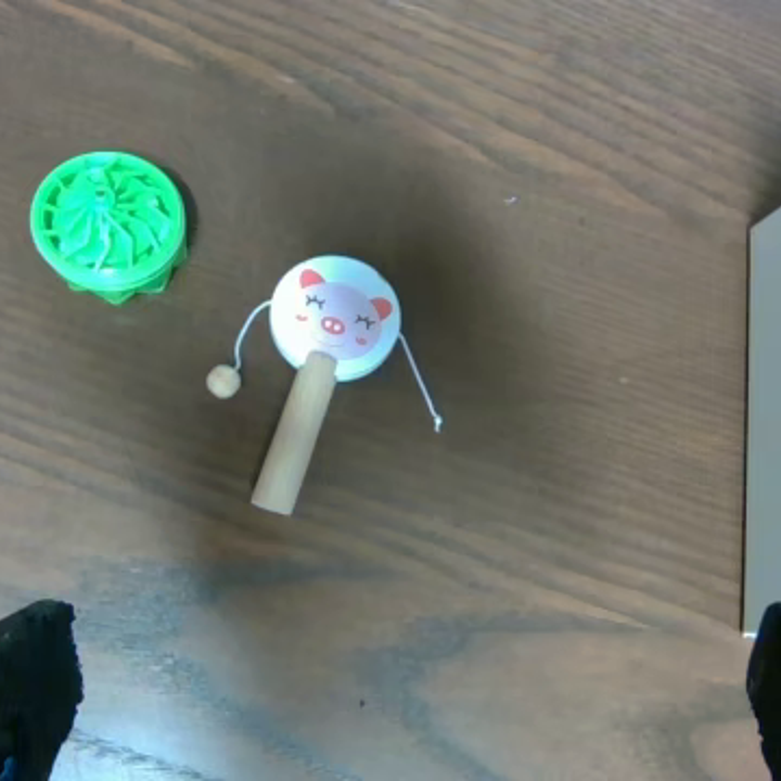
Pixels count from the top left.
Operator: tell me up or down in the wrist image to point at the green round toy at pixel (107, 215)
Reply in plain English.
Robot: Up, toward the green round toy at pixel (107, 215).
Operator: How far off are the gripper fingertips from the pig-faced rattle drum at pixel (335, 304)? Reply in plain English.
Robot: About 7.4 in straight-line.
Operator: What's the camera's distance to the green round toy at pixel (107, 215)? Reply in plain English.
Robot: 9.6 in.
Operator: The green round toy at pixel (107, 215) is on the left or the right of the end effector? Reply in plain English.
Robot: My answer: left.
